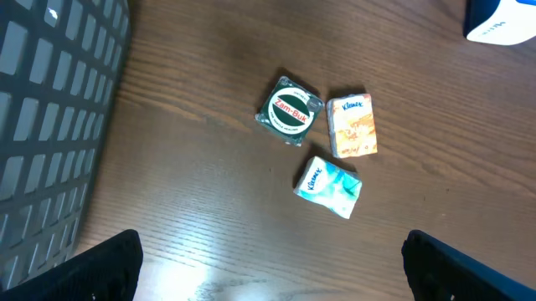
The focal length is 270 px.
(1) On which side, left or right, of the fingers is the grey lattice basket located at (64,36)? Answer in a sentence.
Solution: With the gripper as reference, the grey lattice basket located at (64,36) sits to the left.
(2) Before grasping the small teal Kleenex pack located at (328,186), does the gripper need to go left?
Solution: Nope
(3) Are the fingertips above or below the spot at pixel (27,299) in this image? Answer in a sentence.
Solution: The fingertips appear above the spot at pixel (27,299) in the image.
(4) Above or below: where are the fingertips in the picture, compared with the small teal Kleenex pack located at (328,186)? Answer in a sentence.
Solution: The fingertips appear below the small teal Kleenex pack located at (328,186) in the picture.
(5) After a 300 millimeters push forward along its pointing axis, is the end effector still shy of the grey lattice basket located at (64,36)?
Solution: Nope
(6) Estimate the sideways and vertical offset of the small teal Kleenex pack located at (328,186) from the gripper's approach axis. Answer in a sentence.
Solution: The sideways and vertical offset from the gripper's axis to the small teal Kleenex pack located at (328,186) is 70 millimeters right and 108 millimeters down.
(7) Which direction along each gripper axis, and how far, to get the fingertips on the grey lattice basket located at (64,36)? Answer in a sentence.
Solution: The TCP reaches the grey lattice basket located at (64,36) after a tool-frame translation of 134 millimeters left, 62 millimeters up and 120 millimeters forward.
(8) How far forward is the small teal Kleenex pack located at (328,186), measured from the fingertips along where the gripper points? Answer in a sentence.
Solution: The approach depth from the fingertips to the small teal Kleenex pack located at (328,186) is about 200 millimeters.
